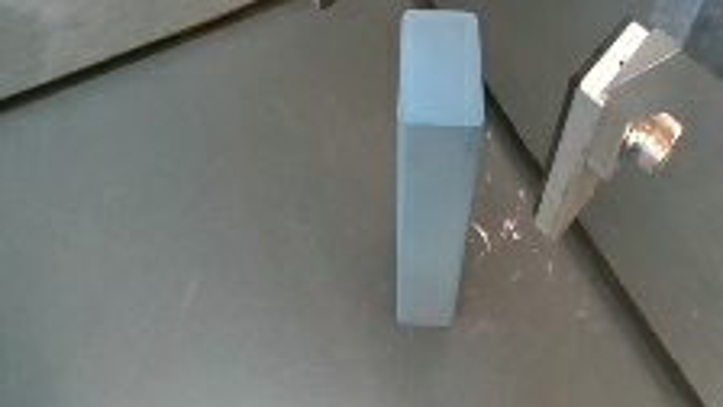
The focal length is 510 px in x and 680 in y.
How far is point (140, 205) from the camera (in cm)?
25.8
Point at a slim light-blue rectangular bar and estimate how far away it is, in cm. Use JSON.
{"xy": [440, 69], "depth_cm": 16.1}
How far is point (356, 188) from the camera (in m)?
0.27
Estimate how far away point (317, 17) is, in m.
0.33
